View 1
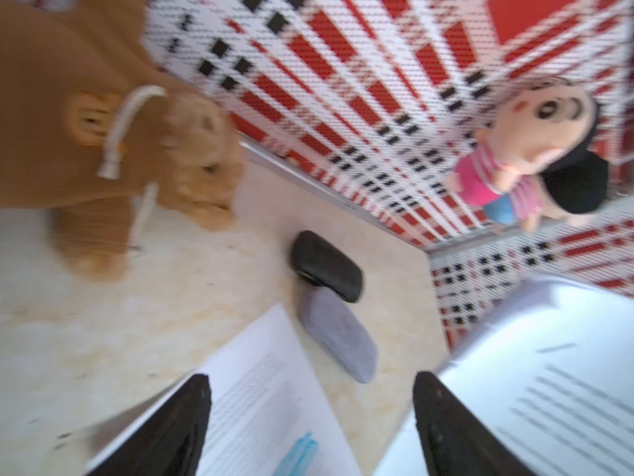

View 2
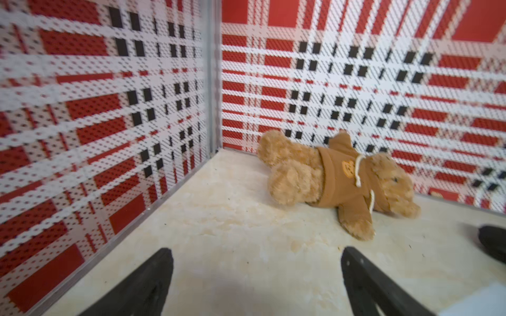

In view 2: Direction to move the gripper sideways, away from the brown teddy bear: left.
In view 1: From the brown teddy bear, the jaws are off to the right as seen in the photo.
